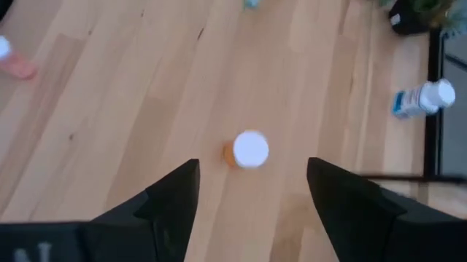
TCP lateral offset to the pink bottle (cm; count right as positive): -25.5
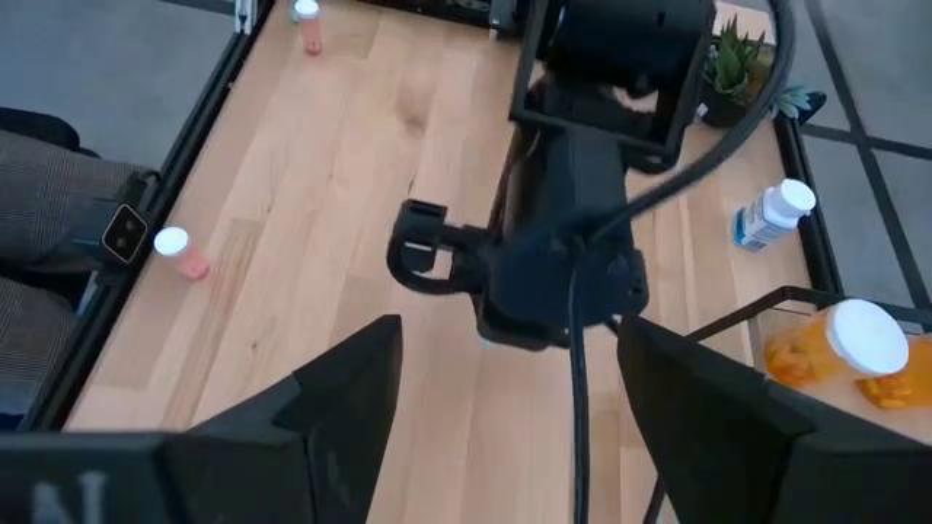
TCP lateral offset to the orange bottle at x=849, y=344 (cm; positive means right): 21.1
